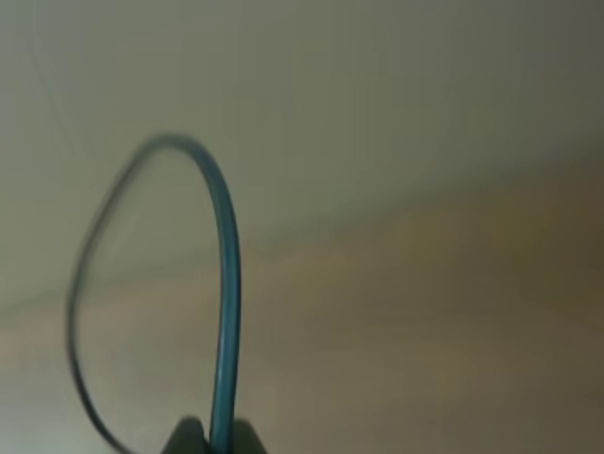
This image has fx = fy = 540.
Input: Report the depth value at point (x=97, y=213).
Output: 0.480 metres
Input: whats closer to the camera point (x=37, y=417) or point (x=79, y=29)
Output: point (x=79, y=29)
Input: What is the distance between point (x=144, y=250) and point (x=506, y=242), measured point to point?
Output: 0.330 metres
